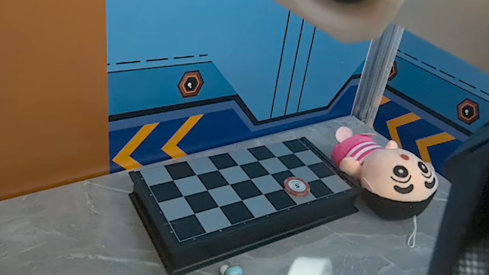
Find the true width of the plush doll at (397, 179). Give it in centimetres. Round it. 9 centimetres.
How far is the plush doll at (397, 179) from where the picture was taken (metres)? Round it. 0.62 metres.
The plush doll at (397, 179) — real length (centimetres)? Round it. 17 centimetres.
